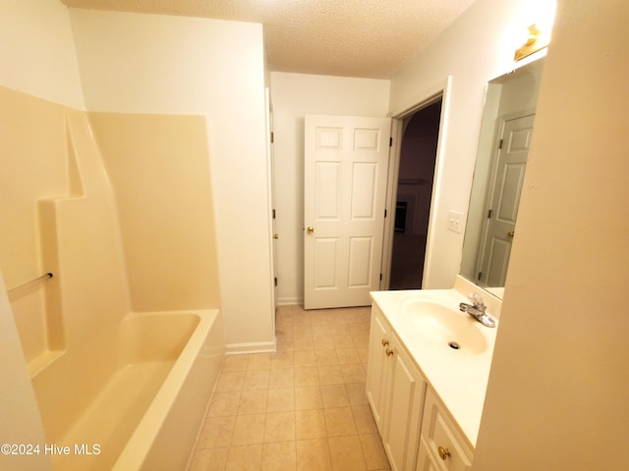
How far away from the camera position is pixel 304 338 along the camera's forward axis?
85.8 inches

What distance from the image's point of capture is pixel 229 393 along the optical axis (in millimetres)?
1615

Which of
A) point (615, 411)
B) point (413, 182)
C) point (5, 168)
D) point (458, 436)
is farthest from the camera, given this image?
point (413, 182)

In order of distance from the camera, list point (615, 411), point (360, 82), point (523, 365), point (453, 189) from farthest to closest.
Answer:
1. point (360, 82)
2. point (453, 189)
3. point (523, 365)
4. point (615, 411)

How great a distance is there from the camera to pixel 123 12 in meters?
1.42

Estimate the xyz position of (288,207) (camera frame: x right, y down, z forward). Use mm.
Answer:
(-269, -290, 2521)

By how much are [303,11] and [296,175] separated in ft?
4.11

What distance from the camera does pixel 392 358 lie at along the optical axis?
3.65 ft

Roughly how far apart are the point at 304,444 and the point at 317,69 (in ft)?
8.97

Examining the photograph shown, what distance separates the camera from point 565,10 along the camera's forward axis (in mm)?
343

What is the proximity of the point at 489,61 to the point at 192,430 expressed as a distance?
2.40 meters

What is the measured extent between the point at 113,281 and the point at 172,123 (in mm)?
1107

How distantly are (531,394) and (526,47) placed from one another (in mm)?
1304

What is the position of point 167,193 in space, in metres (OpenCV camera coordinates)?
(-1.00, -0.28, 1.65)

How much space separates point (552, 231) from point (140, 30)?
2.14 m

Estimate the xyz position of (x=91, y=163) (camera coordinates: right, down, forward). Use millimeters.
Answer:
(-1364, -443, 1494)

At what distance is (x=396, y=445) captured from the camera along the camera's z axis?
3.53ft

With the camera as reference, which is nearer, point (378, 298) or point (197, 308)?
point (378, 298)

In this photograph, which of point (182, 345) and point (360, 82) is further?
point (360, 82)

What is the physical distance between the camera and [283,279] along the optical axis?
2705 mm

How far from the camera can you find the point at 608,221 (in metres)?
0.30

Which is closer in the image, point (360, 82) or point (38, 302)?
point (38, 302)

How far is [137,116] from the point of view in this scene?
1.53 metres
